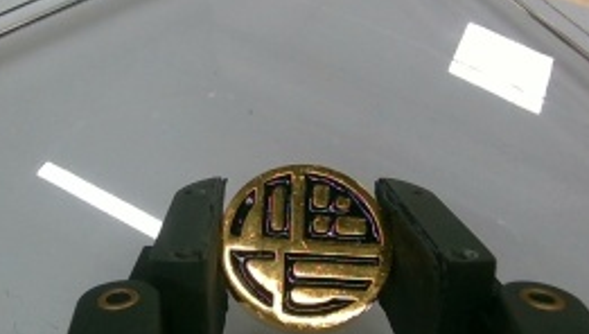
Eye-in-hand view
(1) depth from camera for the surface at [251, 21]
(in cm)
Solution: Around 17.6 cm.
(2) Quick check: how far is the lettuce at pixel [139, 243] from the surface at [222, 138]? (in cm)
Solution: Not in this picture.
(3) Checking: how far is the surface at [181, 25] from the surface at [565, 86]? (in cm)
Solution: Around 13.0 cm.
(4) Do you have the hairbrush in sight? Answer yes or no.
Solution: No.
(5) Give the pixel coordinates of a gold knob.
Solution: [303, 249]
